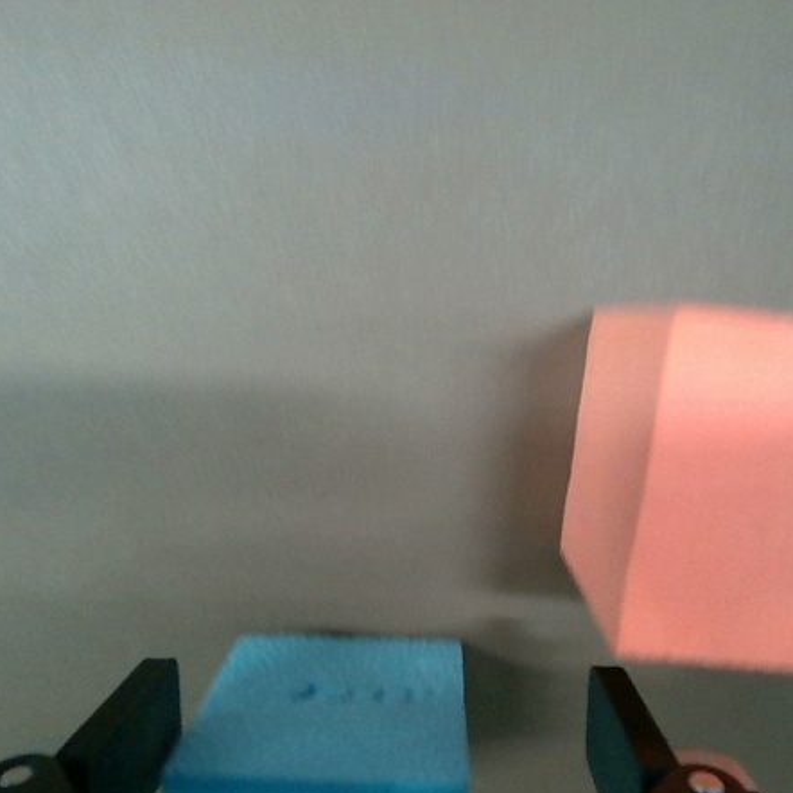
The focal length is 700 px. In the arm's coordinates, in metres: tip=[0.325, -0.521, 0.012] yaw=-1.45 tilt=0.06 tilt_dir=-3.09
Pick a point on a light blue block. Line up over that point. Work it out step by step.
Light blue block: at (320, 734)
Where the gripper would land: (385, 701)
Offset right in the image ~ -0.013 m
Offset up in the image ~ 0.005 m (as if seen from straight overhead; perspective puts the point's pixel below the landing spot)
Image right, in the arm's axes = (cos(yaw), sin(yaw)) = (cos(-1.45), sin(-1.45)) = (0.121, -0.993)
Image up, in the arm's axes = (-sin(yaw), cos(yaw)) = (0.993, 0.121)
Move = offset right * image right + offset up * image up = -0.013 * (0.121, -0.993) + 0.005 * (0.993, 0.121) = (0.003, 0.014) m
Goal = tip + move = (0.325, -0.521) + (0.003, 0.014) = (0.328, -0.507) m
Length of the move = sqrt(0.003**2 + 0.014**2) = 0.014 m
Lined up before the move (within 0.02 m)? 0.014 < 0.02, so yes
